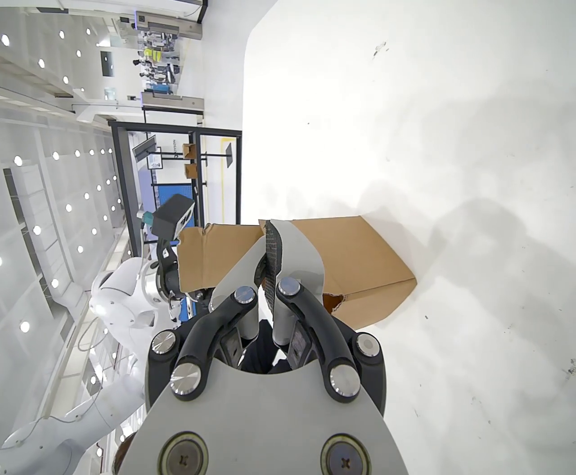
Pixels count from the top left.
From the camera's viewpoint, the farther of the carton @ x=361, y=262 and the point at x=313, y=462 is the carton @ x=361, y=262.
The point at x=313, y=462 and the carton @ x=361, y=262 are 0.134m apart.
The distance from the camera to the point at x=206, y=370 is 0.061m.
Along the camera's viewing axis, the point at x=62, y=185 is 4.278m out.
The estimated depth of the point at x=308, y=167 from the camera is 0.300m.
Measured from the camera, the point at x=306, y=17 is 0.253m away.
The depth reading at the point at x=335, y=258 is 0.157m.
